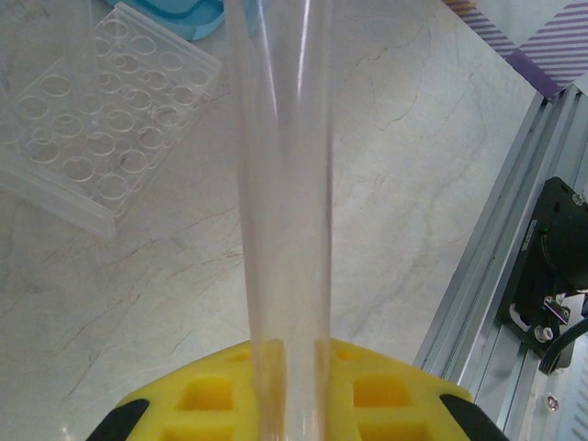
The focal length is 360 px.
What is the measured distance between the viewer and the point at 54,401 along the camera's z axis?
17.2 cm

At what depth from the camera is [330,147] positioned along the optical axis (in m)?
0.30

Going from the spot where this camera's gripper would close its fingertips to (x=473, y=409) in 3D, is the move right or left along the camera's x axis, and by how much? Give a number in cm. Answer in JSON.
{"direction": "right", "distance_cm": 2.9}

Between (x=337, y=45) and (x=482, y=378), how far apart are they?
12.34 inches

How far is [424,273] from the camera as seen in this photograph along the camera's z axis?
284 millimetres

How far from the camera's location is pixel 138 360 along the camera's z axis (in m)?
0.19

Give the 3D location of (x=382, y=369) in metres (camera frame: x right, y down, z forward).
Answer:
(0.019, 0.030, 0.072)

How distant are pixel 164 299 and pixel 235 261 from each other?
0.160 ft

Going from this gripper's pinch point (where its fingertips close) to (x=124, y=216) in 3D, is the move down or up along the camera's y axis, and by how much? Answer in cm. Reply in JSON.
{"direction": "up", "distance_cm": 3.8}

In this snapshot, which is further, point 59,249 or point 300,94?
point 300,94

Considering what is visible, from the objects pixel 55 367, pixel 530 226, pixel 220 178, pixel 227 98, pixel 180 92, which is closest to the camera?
pixel 55 367

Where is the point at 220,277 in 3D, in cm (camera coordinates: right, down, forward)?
(-4.2, 3.5, 22.4)

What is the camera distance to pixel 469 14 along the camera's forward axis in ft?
1.72

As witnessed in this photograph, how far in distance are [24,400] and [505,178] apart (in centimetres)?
42.3

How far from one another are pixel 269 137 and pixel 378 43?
0.679 ft

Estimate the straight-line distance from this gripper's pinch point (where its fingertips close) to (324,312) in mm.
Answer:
153

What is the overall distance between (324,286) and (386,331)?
0.06 metres

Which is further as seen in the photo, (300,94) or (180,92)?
(300,94)

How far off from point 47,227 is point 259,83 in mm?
169

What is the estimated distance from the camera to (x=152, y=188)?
229 mm

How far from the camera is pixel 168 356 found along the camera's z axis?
198 millimetres

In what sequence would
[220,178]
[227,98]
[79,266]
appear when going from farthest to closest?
1. [227,98]
2. [220,178]
3. [79,266]

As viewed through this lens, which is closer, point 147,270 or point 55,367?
point 55,367

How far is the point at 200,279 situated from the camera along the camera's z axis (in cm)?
21.9

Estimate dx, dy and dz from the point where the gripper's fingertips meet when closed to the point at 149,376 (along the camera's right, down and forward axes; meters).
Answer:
(-0.075, 0.047, 0.098)

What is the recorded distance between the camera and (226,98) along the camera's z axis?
276 mm

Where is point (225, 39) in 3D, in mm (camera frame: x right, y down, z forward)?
(-52, -151, 298)
